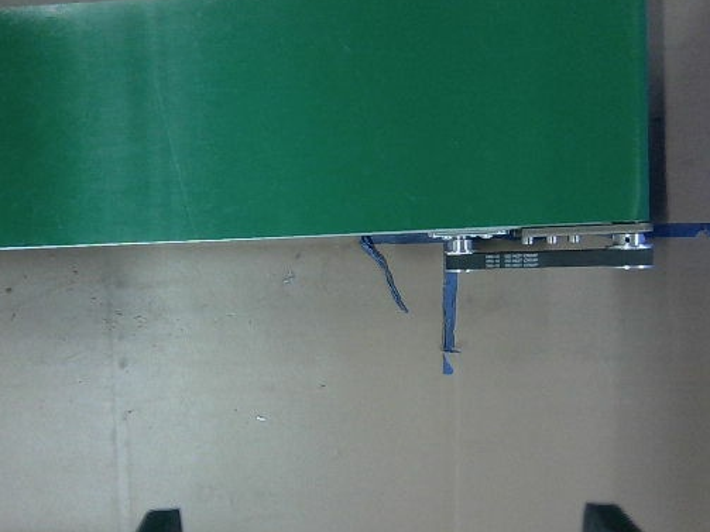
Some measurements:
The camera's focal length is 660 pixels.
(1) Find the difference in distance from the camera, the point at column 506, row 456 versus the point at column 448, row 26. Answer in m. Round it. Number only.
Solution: 0.08
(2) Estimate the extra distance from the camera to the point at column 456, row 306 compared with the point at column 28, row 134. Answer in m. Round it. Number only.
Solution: 0.07
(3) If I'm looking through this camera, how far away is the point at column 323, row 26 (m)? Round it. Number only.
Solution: 0.41
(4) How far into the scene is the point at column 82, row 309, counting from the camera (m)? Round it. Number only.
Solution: 0.48
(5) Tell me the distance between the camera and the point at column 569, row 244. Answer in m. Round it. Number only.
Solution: 0.41
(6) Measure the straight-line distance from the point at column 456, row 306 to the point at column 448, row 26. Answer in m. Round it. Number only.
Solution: 0.19
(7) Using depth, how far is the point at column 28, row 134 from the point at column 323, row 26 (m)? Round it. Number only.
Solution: 0.20
